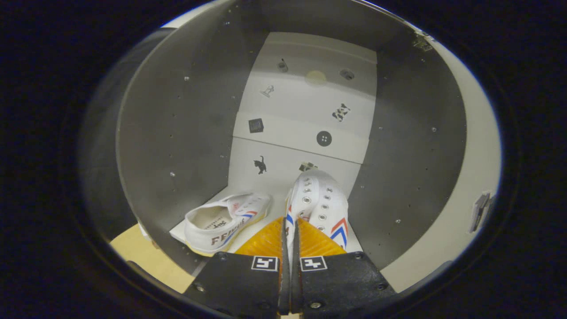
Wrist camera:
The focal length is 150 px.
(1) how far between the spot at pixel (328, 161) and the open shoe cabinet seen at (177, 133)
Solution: 325 mm
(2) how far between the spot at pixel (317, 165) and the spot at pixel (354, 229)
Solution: 201 mm
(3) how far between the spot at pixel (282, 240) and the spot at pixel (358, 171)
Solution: 311 mm
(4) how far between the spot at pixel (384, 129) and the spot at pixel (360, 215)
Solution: 216 mm
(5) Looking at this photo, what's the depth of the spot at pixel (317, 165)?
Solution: 354 mm
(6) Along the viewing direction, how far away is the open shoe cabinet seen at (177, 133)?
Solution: 167 mm
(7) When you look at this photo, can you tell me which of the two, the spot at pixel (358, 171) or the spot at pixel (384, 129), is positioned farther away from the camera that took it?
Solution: the spot at pixel (358, 171)
